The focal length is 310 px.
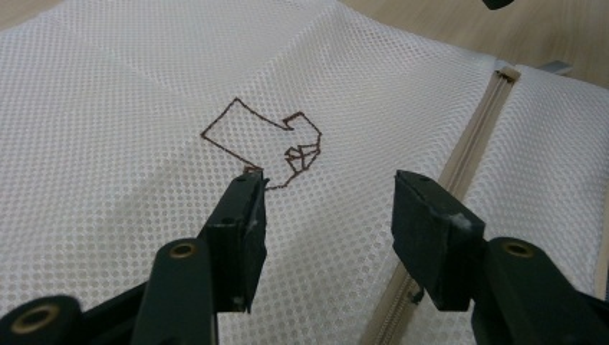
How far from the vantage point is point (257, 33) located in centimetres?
23.3

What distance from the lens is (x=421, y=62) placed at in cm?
22.2

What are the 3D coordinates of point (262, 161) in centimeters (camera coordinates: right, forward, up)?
(-2.2, 16.9, 0.6)

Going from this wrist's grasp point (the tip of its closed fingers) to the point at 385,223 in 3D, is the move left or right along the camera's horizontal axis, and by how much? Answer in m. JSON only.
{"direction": "right", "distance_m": 0.028}

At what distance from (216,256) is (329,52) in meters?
0.189

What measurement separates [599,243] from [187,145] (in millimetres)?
211

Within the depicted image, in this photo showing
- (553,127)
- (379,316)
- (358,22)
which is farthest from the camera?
(358,22)

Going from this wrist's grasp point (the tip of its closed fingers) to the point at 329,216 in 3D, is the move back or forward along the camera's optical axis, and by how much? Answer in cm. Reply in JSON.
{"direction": "forward", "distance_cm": 3.9}

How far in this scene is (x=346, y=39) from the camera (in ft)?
0.762

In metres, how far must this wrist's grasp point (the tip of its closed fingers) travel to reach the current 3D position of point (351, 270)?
0.044

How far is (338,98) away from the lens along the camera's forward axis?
0.198 metres

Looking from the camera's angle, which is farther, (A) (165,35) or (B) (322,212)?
(A) (165,35)

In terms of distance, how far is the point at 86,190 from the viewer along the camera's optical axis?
0.153 meters

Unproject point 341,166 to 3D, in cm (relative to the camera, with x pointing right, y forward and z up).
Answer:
(2.1, 16.9, 0.3)

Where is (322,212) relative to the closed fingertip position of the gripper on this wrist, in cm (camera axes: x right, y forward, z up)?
(-0.1, 4.1, -1.3)

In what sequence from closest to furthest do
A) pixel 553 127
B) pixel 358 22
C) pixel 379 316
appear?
pixel 379 316, pixel 553 127, pixel 358 22

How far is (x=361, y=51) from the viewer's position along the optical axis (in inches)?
8.97

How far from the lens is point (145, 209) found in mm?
151

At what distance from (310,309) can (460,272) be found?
0.252 ft

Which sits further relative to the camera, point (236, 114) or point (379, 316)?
point (236, 114)

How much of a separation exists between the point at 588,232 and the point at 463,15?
0.209 m

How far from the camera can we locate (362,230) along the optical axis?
0.474 feet

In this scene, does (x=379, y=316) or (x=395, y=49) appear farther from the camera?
(x=395, y=49)

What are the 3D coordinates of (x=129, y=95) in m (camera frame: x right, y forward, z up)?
(-0.109, 0.194, 0.048)

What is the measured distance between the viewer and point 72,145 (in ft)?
0.556

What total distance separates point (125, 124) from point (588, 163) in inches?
10.24

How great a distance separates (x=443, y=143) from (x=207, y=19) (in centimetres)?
19.6
